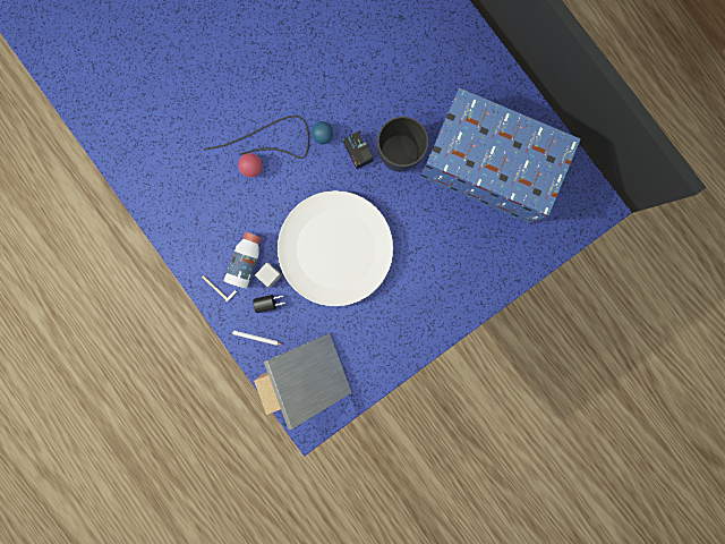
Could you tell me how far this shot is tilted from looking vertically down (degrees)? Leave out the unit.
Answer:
2
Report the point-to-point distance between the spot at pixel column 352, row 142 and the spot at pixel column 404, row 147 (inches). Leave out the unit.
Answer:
3.9
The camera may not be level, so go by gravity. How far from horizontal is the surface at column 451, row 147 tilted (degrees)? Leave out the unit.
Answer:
0
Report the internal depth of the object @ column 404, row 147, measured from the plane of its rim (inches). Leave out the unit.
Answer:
2.5
